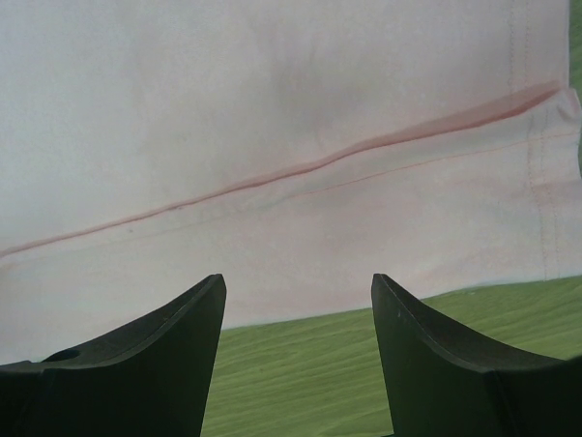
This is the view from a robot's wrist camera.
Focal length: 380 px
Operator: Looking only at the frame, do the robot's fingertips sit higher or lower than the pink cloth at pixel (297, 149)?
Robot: lower
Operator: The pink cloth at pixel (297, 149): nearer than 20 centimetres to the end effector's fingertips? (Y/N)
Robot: Y
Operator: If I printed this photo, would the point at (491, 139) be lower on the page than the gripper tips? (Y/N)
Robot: N
